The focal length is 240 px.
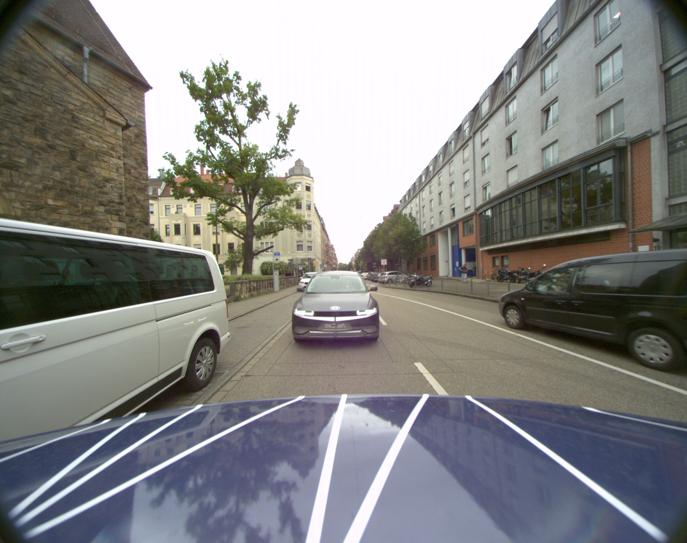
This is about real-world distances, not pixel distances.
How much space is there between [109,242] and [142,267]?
7.86 m

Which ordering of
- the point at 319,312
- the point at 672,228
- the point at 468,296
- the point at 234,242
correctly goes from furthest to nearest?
the point at 234,242
the point at 468,296
the point at 672,228
the point at 319,312

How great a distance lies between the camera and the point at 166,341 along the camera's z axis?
2.61 m

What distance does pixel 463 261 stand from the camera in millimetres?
28937

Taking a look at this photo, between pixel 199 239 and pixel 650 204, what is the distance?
51.2 metres

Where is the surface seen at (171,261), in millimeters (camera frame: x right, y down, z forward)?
(-2156, -161, 2999)

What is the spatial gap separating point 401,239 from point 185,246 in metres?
37.0

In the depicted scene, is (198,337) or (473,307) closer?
(198,337)

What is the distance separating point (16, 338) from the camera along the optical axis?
138cm

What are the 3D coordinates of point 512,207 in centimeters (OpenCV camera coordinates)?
(1307, -514, 1876)

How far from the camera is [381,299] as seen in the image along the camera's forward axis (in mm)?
14374

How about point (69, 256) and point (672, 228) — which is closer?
point (69, 256)

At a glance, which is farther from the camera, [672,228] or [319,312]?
[672,228]

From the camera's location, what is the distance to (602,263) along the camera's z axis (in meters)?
13.3

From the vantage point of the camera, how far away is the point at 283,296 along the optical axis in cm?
1672

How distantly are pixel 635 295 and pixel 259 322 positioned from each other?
29.6 ft

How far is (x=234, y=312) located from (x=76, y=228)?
537 cm

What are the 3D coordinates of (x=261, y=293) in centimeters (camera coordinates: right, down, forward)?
(-585, 138, 1691)

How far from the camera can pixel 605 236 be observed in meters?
13.0

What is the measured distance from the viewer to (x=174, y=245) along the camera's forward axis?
139 ft

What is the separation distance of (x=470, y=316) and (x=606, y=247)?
10729mm

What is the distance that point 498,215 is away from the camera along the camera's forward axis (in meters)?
20.6

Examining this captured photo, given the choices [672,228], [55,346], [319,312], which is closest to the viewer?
[55,346]
